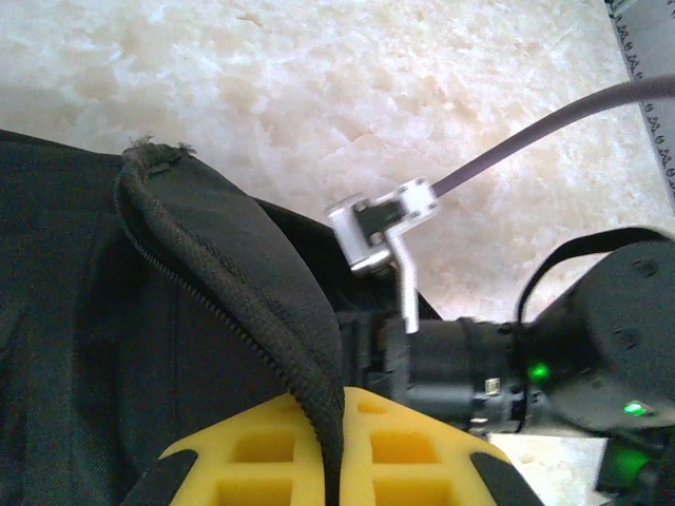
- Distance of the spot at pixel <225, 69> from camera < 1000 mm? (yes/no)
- Yes
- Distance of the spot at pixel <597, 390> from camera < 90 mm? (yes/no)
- No
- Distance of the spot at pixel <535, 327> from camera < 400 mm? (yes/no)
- Yes
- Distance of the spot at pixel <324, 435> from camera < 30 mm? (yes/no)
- No
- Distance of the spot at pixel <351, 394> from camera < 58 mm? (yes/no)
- No
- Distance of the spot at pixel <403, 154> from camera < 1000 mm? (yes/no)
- Yes
